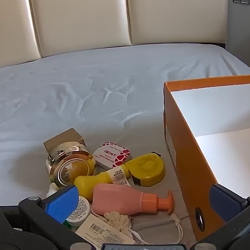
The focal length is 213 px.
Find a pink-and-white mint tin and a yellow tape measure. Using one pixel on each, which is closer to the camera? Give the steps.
Pink-and-white mint tin: pixel (113, 158), depth ≈ 33.8 cm
Yellow tape measure: pixel (148, 169), depth ≈ 30.6 cm
Compare the depths: 30.6 < 33.8
Answer: yellow tape measure
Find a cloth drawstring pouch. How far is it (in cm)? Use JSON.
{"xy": [117, 220], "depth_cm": 23.6}
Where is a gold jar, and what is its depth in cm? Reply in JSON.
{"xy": [70, 163], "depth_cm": 28.7}
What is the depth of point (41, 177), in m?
0.331
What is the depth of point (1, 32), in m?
0.826
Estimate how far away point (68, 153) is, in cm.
28.1
